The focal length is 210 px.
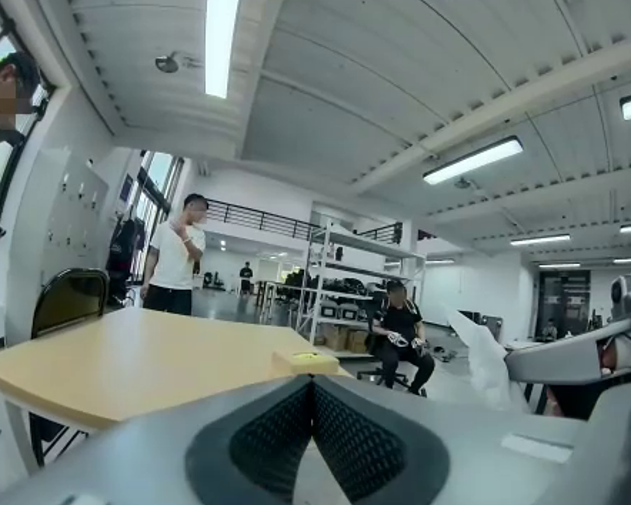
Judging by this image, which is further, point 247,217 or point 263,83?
point 247,217

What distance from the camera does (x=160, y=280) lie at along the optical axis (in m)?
1.583

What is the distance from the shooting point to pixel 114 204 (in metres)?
2.609

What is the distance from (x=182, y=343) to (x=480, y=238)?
628.8cm

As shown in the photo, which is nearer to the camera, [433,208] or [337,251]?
[337,251]

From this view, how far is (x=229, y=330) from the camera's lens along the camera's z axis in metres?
0.994

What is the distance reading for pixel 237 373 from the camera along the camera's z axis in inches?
21.50

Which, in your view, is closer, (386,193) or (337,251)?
(337,251)

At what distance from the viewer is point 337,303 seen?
9.767ft

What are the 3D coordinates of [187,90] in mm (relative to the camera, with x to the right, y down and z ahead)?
(-1295, -1705, 1764)

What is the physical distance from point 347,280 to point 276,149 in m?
2.090

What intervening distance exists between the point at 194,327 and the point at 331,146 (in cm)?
255.9

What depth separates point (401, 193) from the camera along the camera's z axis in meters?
3.530

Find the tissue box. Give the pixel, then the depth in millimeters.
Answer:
[310,360], 531 millimeters

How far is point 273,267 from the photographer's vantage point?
5.703m

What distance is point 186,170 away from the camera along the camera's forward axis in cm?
540.0

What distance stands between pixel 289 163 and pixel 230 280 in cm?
353.9

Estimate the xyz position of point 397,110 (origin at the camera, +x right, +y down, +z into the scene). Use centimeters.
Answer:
(79.6, -140.0, 185.8)
